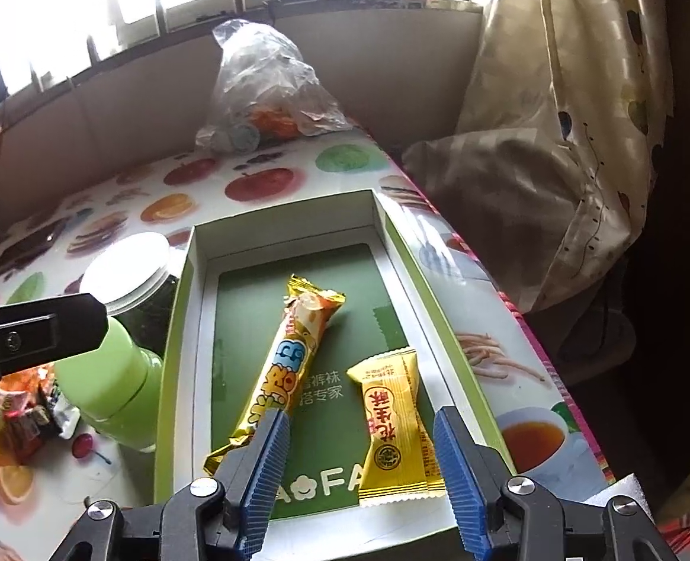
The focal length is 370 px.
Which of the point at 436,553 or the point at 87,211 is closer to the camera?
the point at 436,553

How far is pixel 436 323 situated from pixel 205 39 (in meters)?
0.603

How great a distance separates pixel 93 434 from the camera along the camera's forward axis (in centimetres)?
17.9

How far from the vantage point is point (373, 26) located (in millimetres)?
533

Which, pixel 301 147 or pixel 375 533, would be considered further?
pixel 301 147

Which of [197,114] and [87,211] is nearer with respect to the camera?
[87,211]

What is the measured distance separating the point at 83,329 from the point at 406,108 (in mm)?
667

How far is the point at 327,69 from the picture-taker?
0.567m

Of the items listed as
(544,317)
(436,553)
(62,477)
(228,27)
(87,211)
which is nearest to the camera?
(436,553)

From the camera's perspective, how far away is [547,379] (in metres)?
0.179

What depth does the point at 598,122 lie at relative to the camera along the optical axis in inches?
15.67

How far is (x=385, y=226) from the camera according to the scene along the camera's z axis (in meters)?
0.266

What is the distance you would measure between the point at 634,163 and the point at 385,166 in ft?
1.238

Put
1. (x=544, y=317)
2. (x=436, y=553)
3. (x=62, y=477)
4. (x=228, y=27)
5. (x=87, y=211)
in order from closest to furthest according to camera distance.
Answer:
(x=436, y=553), (x=62, y=477), (x=228, y=27), (x=87, y=211), (x=544, y=317)

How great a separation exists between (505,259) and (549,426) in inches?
16.55

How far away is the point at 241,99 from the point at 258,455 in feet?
1.597

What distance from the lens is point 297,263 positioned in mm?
275

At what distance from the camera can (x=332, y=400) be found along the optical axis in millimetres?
184

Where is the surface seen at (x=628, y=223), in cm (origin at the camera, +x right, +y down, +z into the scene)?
(41.2, -9.8, 41.4)

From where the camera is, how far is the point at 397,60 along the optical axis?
576 mm

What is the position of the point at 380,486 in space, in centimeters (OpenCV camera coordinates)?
(1.5, 8.7, 13.7)

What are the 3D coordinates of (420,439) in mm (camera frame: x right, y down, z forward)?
(33, 69, 146)

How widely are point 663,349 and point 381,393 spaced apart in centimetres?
72.9
